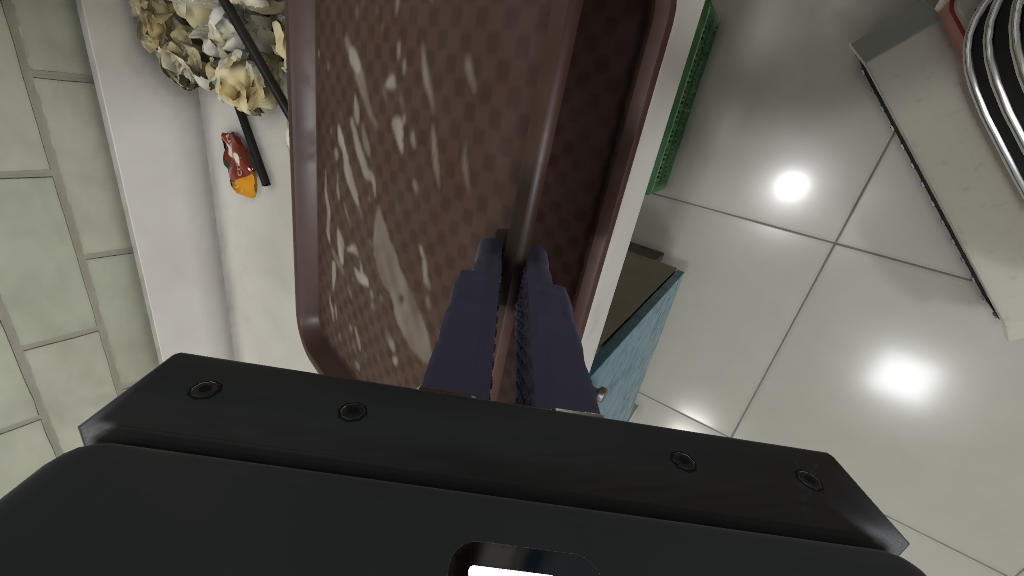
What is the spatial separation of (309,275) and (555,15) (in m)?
0.361

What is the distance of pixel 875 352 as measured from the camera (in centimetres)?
95.6

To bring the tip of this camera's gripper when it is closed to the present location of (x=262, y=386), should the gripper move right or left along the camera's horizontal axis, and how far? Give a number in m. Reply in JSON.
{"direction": "left", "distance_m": 0.042}

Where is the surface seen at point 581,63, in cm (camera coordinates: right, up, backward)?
(4.5, 14.4, -26.5)

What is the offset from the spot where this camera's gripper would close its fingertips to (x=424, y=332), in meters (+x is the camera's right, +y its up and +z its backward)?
(-0.059, -0.043, -0.076)

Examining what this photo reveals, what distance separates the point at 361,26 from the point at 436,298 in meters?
0.192

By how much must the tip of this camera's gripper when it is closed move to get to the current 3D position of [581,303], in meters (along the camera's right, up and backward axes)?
(0.050, -0.023, -0.083)

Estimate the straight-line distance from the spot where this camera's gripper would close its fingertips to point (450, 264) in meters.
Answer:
0.054

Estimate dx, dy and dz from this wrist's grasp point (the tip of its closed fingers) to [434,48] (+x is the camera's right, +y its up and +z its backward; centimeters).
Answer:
(-4.1, 11.9, -1.8)

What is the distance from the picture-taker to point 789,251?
0.994 metres

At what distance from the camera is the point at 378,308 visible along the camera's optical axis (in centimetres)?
33.1

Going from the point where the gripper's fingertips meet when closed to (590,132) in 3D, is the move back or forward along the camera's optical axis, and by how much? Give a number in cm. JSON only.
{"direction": "forward", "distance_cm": 6.6}

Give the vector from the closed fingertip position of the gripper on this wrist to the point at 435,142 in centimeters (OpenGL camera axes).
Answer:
(-4.3, 7.2, -3.1)

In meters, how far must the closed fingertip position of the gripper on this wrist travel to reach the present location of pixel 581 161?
0.116

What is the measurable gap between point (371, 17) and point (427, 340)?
0.214m

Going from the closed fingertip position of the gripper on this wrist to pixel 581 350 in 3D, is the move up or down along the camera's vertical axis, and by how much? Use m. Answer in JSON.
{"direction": "down", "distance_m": 0.031}

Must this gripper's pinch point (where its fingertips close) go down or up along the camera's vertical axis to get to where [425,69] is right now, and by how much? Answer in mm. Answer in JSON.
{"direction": "up", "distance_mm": 112}

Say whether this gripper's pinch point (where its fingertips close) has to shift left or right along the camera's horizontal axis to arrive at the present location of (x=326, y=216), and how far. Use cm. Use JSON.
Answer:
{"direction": "left", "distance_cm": 17.0}

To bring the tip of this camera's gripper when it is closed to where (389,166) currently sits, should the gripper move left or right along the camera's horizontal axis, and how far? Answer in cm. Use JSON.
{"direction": "left", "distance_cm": 8.3}

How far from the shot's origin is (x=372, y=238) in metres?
0.319
